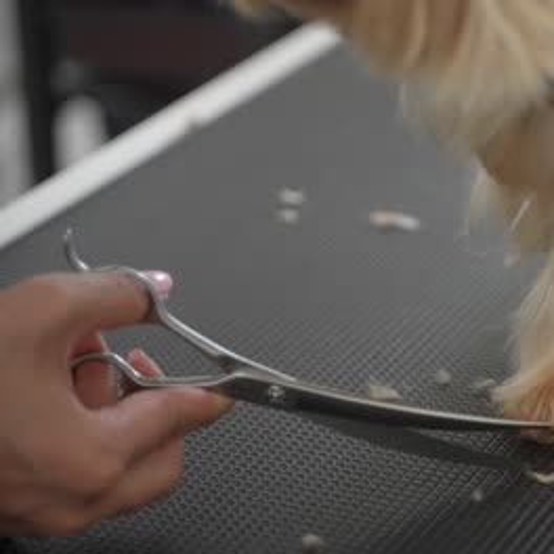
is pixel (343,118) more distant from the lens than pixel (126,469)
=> yes
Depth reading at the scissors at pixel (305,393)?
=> The photo places the scissors at pixel (305,393) at a depth of 78.1 cm.
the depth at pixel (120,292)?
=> Pixel (120,292) sits 77.1 cm from the camera.
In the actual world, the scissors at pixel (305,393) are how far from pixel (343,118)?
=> The Euclidean distance from the scissors at pixel (305,393) to pixel (343,118) measures 38.9 cm.
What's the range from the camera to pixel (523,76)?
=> The distance from the camera to pixel (523,76) is 75.5 cm.
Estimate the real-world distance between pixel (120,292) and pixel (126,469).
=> Between pixel (120,292) and pixel (126,469), the distance is 6.3 cm.
